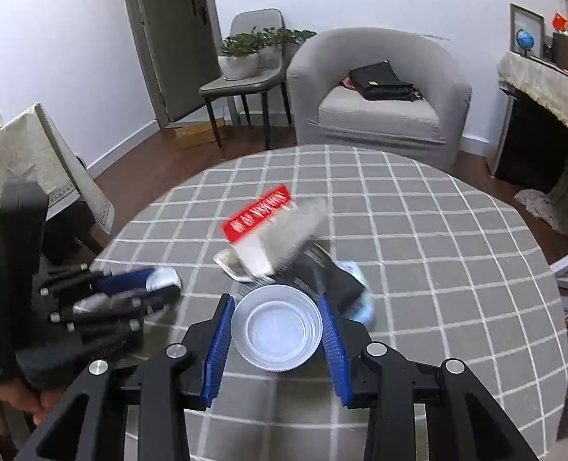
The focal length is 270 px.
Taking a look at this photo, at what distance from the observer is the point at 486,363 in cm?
13.7

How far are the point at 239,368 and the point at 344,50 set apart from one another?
1.439 meters

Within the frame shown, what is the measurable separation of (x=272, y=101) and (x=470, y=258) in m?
1.729

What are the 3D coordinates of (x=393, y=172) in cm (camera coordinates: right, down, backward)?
(13.9, -7.3, -31.8)

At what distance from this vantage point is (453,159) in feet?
2.998

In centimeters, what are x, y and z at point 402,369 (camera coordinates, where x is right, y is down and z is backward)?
(3.5, 4.1, -6.7)

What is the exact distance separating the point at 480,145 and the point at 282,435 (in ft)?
5.925

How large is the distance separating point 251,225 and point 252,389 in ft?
0.400

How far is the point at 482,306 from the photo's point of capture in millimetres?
172

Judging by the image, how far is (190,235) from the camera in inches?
10.79

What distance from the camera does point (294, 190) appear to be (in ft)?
1.015

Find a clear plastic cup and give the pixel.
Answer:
[275, 333]

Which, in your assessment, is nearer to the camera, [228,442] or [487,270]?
[228,442]

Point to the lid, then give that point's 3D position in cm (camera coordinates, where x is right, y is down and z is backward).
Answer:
(165, 280), at (-10.5, 4.5, -22.0)

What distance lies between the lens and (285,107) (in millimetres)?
1577

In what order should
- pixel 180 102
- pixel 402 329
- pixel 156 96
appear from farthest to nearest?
pixel 180 102 → pixel 156 96 → pixel 402 329

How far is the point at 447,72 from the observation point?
2.477 ft

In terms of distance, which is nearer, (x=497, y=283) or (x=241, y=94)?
(x=497, y=283)

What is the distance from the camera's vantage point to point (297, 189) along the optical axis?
0.310 metres
